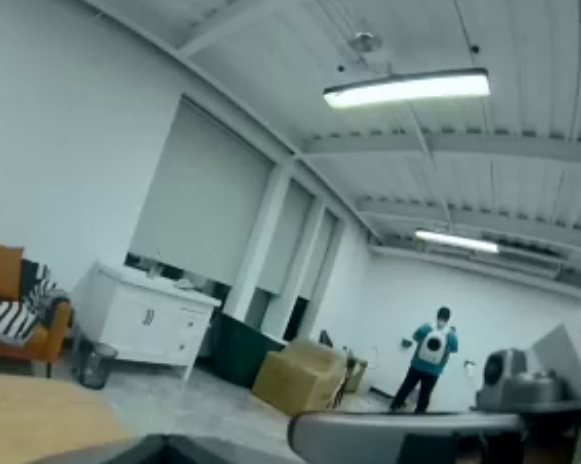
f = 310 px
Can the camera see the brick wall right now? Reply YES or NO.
NO
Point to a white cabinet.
(148, 321)
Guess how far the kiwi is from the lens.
There isn't a kiwi in this view.
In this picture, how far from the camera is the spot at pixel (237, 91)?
10 feet
